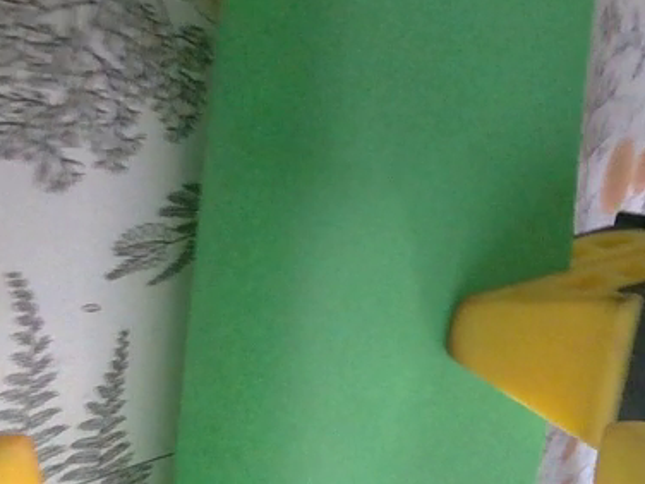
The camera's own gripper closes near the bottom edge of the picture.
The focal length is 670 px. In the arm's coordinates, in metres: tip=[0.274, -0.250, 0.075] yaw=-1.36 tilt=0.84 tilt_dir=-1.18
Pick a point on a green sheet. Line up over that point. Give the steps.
Green sheet: at (395, 122)
Going straight down, the gripper lands at: (93, 331)
Error right in the image ≈ 0.053 m
Error up in the image ≈ 0.038 m
Image right, in the arm's axes = (cos(yaw), sin(yaw)) = (cos(-1.36), sin(-1.36)) = (0.209, -0.978)
Image up, in the arm's axes = (-sin(yaw), cos(yaw)) = (0.978, 0.209)
Move = error right * image right + error up * image up = 0.053 * (0.209, -0.978) + 0.038 * (0.978, 0.209) = (0.048, -0.044) m
Goal = tip + move = (0.274, -0.250) + (0.048, -0.044) = (0.322, -0.294) m
Length of the move = sqrt(0.048^2 + (-0.044)^2) = 0.065 m
Lined up to begin with (within 0.02 m)? 0.065 >= 0.02, so no
